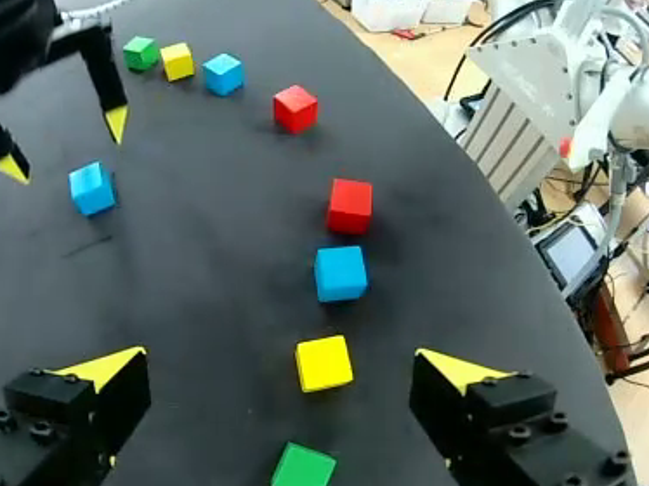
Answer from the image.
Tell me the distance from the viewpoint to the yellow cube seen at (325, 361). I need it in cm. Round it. ~22cm.
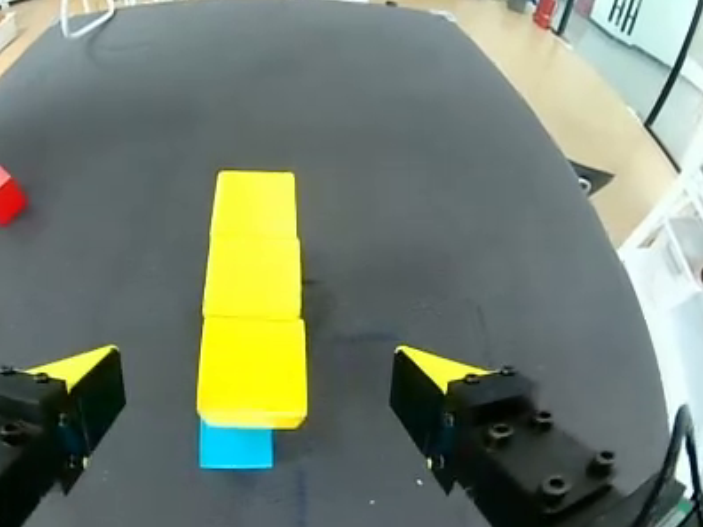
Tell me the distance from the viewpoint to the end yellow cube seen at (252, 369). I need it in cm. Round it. ~10cm.
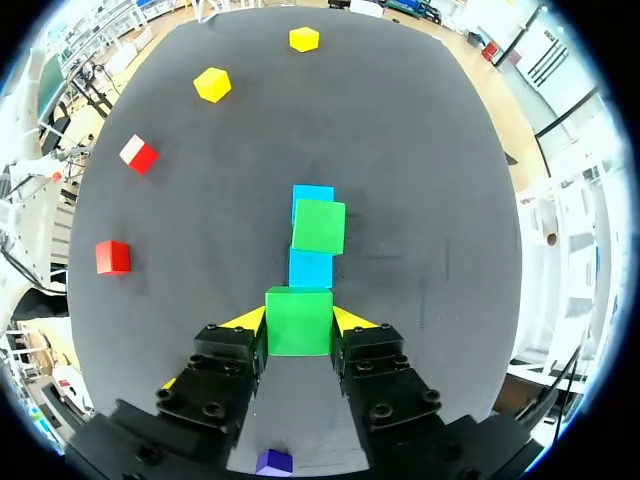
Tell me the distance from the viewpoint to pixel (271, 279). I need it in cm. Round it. ~17cm.
